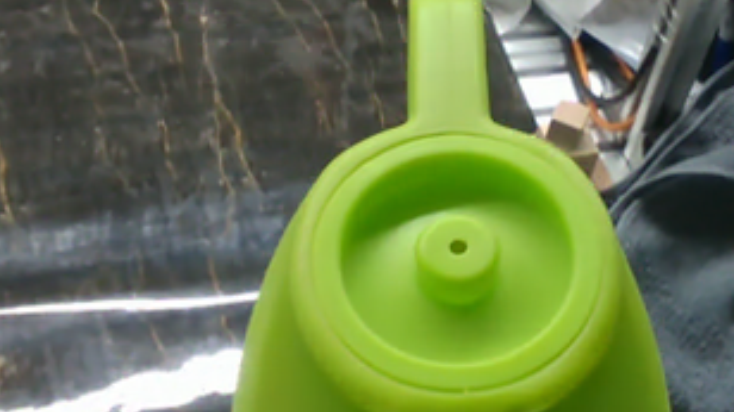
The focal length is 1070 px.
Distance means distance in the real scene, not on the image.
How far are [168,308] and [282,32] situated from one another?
24.6 cm

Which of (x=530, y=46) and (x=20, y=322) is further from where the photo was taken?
(x=530, y=46)

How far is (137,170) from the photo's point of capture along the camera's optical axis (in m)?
0.720

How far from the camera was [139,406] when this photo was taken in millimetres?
620

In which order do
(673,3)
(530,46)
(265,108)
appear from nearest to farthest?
1. (673,3)
2. (265,108)
3. (530,46)

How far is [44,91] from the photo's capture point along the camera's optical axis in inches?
29.70

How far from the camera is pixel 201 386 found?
0.629 m

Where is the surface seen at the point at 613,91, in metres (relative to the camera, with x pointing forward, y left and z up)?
(0.788, -0.184, 0.085)

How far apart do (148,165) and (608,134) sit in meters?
0.320

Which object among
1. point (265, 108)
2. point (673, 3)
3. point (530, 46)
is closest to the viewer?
point (673, 3)

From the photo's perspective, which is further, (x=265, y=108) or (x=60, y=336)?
(x=265, y=108)

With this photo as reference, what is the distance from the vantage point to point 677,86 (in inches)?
27.04

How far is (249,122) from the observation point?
2.460ft

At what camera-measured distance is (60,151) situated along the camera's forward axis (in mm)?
725

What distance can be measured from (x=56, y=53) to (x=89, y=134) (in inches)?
3.14

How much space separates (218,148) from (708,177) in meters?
0.322

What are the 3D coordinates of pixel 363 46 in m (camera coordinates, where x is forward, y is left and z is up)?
(0.803, 0.003, 0.119)

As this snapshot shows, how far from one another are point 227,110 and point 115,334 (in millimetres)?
183

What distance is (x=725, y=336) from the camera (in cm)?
63.3

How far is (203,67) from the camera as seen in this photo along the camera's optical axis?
77.8cm

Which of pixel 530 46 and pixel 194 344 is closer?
pixel 194 344

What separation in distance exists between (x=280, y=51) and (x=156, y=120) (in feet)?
0.350

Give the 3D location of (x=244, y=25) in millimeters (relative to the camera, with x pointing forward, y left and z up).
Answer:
(808, 91, 135)
